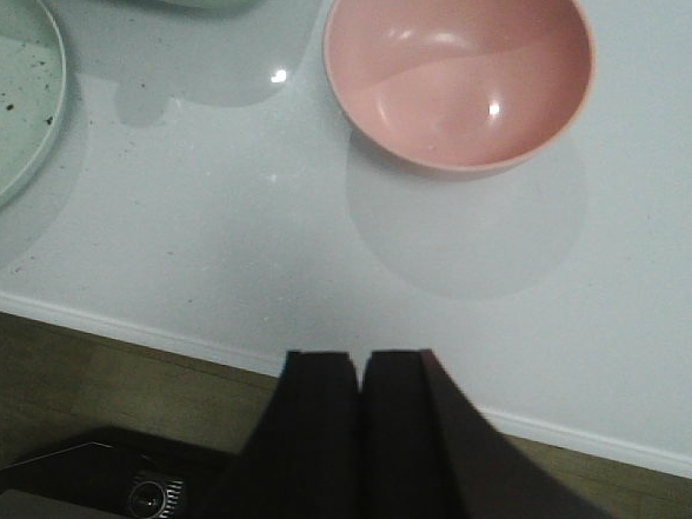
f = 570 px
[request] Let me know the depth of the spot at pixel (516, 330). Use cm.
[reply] 30.4cm
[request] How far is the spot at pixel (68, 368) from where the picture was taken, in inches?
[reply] 42.0in
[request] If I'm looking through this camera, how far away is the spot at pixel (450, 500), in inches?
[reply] 2.9in
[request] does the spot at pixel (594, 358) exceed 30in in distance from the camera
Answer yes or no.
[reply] no
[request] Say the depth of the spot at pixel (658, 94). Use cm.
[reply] 34.1cm
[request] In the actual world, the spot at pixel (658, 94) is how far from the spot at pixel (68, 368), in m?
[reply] 1.042m
